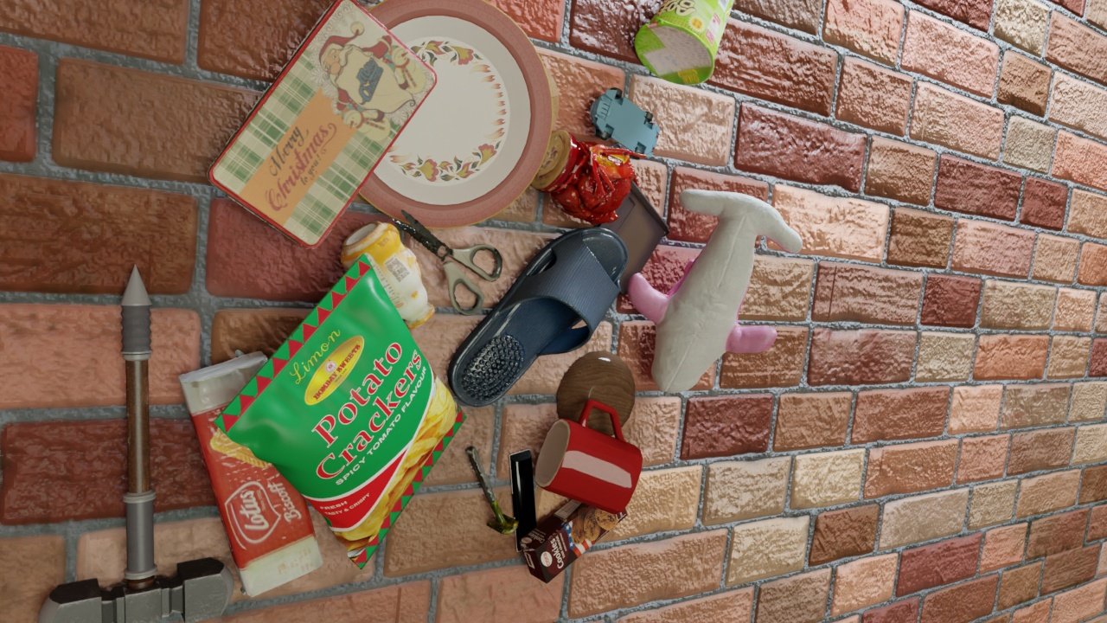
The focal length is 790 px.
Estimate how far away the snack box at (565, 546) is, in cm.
96.8
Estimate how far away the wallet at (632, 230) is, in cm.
97.0
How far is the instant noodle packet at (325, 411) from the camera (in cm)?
75.4
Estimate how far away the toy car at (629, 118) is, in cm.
93.3
